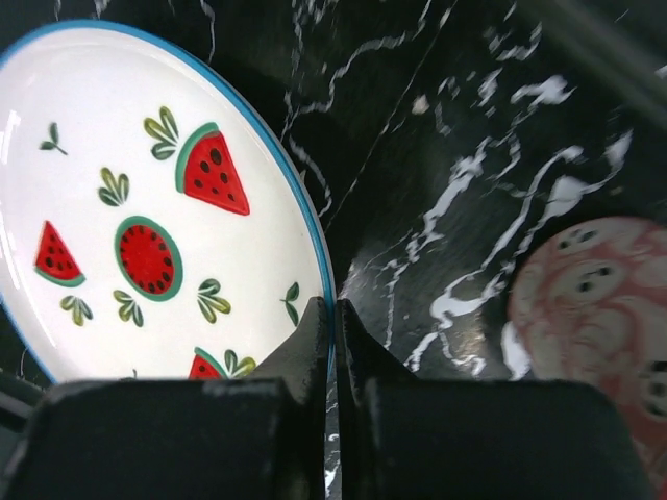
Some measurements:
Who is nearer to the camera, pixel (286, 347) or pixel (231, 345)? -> pixel (286, 347)
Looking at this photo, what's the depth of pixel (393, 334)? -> 8.7 in
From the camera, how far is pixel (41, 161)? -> 7.3 in
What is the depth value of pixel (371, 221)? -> 8.0 in
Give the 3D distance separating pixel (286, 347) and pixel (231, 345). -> 3.7 in
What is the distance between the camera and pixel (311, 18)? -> 7.0 in
